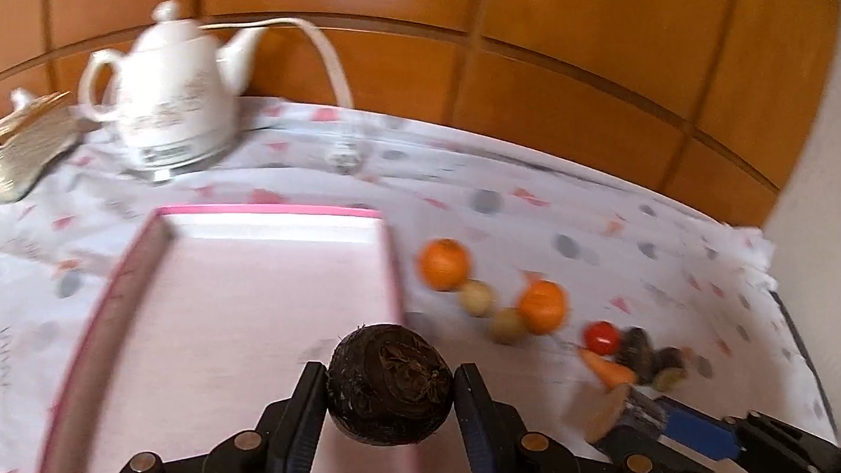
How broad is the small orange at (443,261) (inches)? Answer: 1.5
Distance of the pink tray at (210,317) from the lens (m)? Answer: 0.215
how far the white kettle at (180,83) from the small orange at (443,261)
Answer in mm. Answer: 309
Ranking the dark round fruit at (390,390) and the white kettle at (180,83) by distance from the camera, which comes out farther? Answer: white kettle
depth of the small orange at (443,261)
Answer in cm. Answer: 25.3
